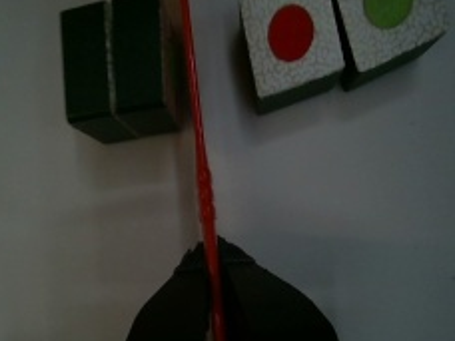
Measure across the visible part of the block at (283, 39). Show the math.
Physical span: about 3.4 cm
Endpoints: (247, 47), (335, 29)
Span in the image = sqrt((335 - 247)^2 + (47 - 29)^2) = 90 px
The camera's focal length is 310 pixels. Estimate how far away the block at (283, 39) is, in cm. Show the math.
Distance = focal length * physical span / span in the image = 310 * 3.4 / 90 = 11.7 cm
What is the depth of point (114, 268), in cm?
15.9
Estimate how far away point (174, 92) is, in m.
0.137
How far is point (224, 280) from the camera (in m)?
0.109
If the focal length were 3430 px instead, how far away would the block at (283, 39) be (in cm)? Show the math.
Distance = focal length * physical span / span in the image = 3430 * 3.4 / 90 = 129.6 cm
